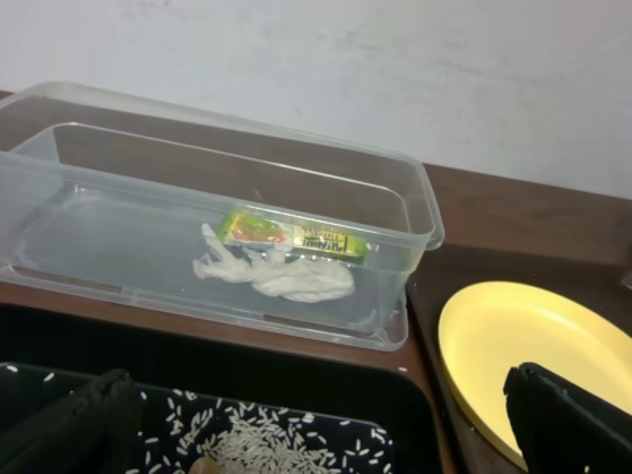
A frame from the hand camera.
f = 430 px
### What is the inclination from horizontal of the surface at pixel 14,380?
About 4°.

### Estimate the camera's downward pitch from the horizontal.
About 34°.

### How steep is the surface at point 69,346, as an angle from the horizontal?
About 79°.

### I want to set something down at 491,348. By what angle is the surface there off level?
About 2°.

